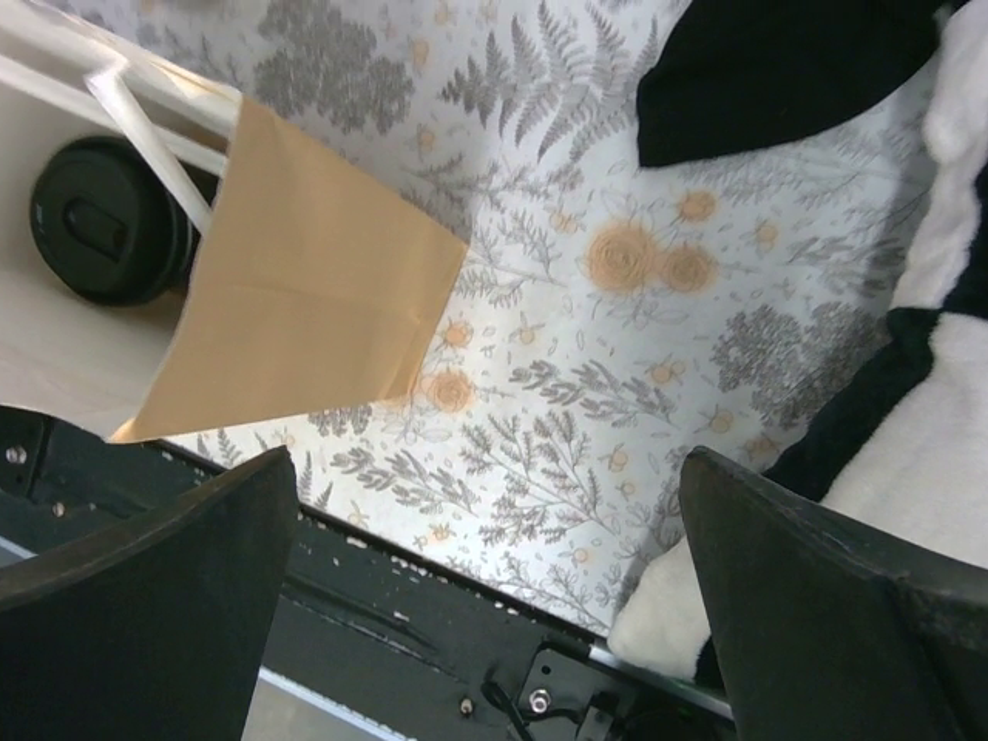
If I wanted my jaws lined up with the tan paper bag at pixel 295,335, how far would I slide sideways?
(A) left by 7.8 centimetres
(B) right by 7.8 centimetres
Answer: A
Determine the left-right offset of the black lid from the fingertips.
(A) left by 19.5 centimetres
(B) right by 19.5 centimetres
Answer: A
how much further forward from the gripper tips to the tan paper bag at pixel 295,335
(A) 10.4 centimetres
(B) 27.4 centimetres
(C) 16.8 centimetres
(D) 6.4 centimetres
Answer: A
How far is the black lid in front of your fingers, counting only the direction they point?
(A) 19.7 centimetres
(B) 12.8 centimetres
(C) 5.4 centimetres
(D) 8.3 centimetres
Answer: A
